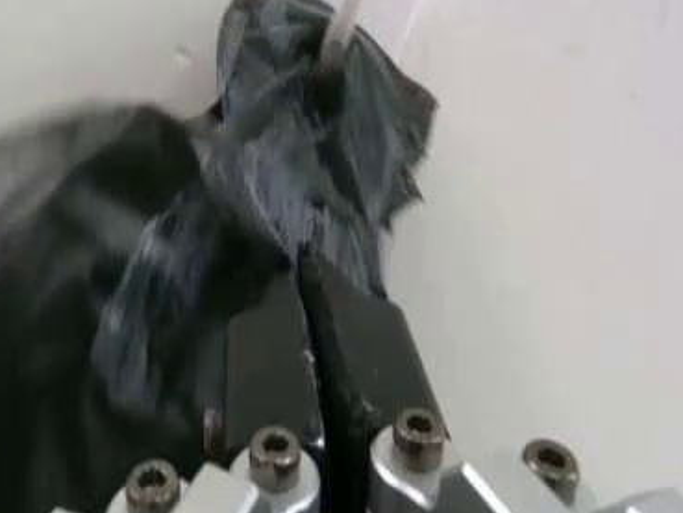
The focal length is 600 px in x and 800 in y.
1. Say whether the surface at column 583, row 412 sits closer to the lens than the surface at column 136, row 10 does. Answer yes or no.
No.
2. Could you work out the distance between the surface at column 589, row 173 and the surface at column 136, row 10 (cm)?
About 17.8 cm.
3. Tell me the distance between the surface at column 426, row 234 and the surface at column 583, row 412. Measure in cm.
About 8.2 cm.
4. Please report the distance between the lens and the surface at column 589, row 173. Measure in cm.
About 24.9 cm.
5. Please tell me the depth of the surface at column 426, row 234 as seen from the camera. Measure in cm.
About 23.6 cm.
